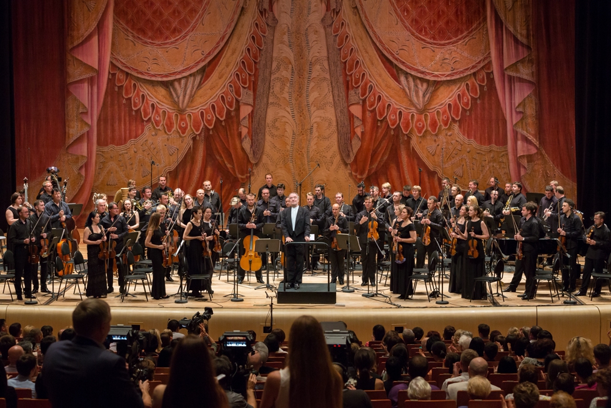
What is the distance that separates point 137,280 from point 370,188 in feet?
18.8

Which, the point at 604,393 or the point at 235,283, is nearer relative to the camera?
the point at 604,393

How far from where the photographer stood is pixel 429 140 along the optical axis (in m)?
17.2

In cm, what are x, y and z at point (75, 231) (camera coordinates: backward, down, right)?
(-1305, 56, -469)

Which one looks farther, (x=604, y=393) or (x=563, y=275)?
(x=563, y=275)

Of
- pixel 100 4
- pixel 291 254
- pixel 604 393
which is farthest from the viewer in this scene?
pixel 100 4

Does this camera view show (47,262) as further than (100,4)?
No

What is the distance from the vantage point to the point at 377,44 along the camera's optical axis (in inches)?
669

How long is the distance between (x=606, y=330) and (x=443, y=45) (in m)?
9.71

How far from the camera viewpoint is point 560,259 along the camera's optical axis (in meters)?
11.3

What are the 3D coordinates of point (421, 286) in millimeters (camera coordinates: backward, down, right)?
(-12609, 1623, 2290)

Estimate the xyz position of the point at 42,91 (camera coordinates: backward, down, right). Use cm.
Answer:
(-1673, -296, -691)

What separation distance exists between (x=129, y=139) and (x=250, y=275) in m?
5.74

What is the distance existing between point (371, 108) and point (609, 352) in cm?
1223

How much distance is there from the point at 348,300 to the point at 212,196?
5.20m

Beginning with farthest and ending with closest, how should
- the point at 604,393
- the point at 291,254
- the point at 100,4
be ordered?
the point at 100,4 → the point at 291,254 → the point at 604,393

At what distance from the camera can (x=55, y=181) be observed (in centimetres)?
1352

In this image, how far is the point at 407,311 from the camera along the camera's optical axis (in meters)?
9.57

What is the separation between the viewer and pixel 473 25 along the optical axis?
17203 millimetres

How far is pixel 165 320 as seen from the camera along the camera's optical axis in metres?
9.48

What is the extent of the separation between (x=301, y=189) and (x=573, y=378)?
12685 mm

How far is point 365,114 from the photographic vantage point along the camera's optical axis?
17.1m

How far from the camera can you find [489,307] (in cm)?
986
